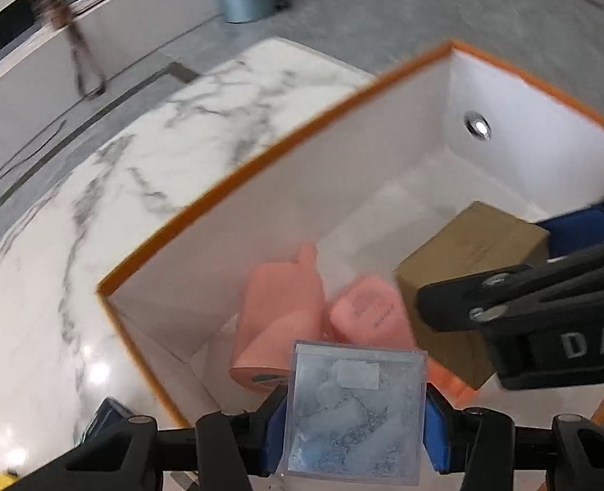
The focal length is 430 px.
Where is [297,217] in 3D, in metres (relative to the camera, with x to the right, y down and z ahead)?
(-0.003, -0.018, 0.269)

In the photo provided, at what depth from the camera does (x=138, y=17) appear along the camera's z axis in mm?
1330

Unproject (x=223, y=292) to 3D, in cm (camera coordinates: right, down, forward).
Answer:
(-4.9, 2.8, 25.9)

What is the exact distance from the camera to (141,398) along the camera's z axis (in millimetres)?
275

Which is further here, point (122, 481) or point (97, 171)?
point (97, 171)

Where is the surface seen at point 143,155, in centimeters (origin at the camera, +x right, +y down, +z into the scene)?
(-17.1, -9.8, 42.8)

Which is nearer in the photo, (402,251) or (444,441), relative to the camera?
(444,441)

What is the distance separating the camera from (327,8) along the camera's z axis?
1417 mm

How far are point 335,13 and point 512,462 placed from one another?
158.9 centimetres

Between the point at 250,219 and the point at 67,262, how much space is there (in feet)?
0.775

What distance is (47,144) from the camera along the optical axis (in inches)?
49.93

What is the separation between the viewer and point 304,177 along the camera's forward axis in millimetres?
251

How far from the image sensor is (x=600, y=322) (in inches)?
2.59

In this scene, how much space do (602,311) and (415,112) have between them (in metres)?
0.246

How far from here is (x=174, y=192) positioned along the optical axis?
1.257 ft

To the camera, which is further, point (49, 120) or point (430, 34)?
point (49, 120)

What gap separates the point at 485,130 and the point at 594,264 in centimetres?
25.0

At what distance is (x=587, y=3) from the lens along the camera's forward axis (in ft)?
4.304

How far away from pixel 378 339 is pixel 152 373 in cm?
11.9

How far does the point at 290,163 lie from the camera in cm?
23.5

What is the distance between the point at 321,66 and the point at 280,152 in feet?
0.943

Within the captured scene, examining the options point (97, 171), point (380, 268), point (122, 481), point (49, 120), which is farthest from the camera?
point (49, 120)

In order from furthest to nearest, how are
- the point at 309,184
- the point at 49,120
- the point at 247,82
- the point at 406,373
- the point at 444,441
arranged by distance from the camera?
the point at 49,120, the point at 247,82, the point at 309,184, the point at 406,373, the point at 444,441
